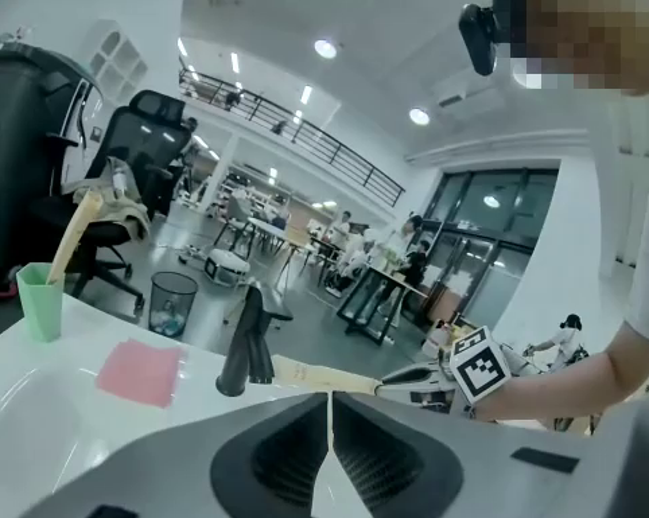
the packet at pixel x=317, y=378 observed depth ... 10.9 in
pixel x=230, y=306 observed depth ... 56.3 in
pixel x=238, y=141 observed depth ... 196.6 in
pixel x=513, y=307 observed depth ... 94.4 in
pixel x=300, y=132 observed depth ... 206.9 in
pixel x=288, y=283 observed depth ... 108.1 in
